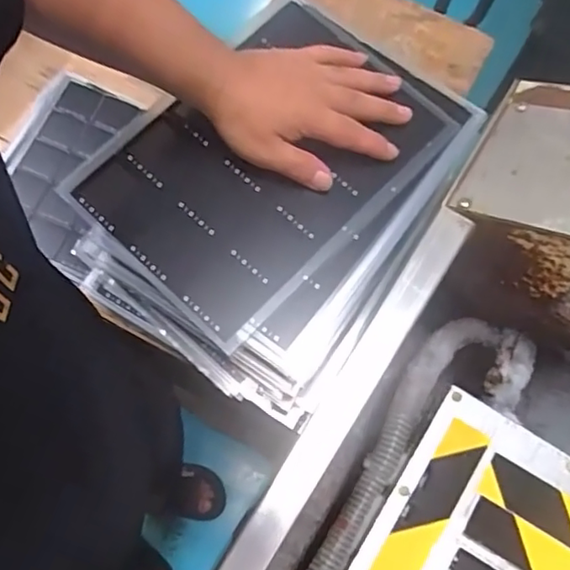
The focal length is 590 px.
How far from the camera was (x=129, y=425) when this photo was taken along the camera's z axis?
1.428 ft

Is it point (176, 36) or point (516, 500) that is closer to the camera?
point (176, 36)

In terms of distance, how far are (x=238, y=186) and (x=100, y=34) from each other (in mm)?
144

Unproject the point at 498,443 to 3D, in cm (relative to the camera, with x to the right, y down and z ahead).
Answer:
(18.9, 14.2, 51.6)

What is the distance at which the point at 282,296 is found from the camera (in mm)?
454

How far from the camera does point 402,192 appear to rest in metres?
0.491

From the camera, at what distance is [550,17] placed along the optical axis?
1.173 meters

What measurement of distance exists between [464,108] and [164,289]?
11.57 inches

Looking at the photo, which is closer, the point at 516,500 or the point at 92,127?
the point at 516,500

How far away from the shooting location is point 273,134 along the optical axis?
46.5cm

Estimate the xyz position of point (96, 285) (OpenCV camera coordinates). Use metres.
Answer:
(-0.174, 0.002, 0.537)

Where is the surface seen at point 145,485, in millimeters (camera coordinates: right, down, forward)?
(-113, 162, 457)

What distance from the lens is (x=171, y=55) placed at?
1.449 ft

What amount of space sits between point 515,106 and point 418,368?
0.239m

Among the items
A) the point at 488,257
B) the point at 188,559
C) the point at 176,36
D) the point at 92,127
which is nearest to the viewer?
the point at 176,36

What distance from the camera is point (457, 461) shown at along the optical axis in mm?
512

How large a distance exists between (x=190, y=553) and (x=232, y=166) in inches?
38.80

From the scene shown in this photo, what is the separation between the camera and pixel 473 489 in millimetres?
504

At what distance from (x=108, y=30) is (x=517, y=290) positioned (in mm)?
373

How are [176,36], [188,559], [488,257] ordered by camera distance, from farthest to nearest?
[188,559] → [488,257] → [176,36]

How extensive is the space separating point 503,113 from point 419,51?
23.9 cm

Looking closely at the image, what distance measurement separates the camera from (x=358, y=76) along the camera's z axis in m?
0.496
